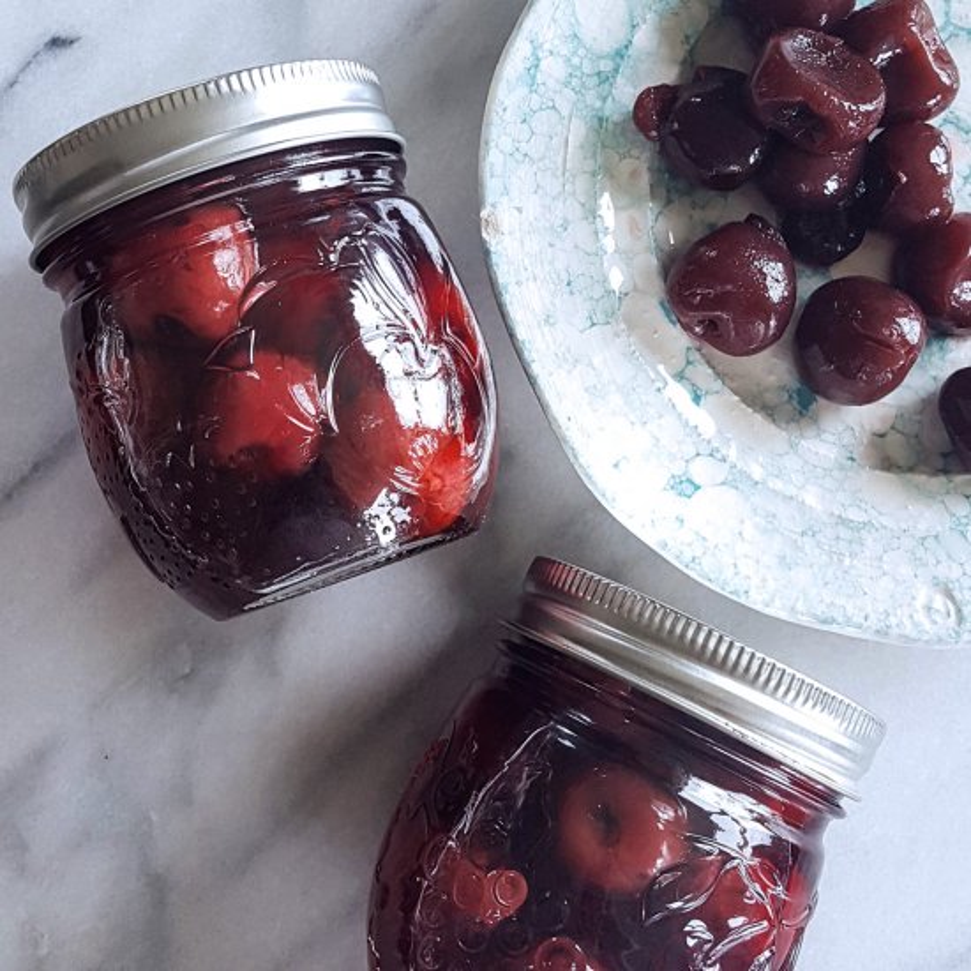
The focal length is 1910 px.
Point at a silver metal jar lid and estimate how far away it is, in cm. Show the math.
Location: (195, 138)
Opposite edges: (15, 195), (378, 82)
Size in the image = √((378 − 15)² + (195 − 82)²) = 380 px
Actual size ≈ 6.6 cm
Depth = focal length × actual size ÷ size in the image = 1910 × 6.6 ÷ 380 = 33.2 cm
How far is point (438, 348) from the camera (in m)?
0.348
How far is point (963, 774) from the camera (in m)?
0.409
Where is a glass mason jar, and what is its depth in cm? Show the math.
Location: (263, 332)
Opposite edges: (173, 94), (348, 571)
Size in the image = √((348 − 173)² + (571 − 94)²) = 508 px
Actual size ≈ 8.9 cm
Depth = focal length × actual size ÷ size in the image = 1910 × 8.9 ÷ 508 = 33.5 cm
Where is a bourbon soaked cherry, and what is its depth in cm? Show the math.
Location: (735, 288)
Opposite edges: (710, 343), (765, 221)
Size in the image = √((765 − 710)² + (343 − 221)²) = 134 px
Actual size ≈ 2.7 cm
Depth = focal length × actual size ÷ size in the image = 1910 × 2.7 ÷ 134 = 38.5 cm
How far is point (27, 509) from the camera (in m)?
0.394
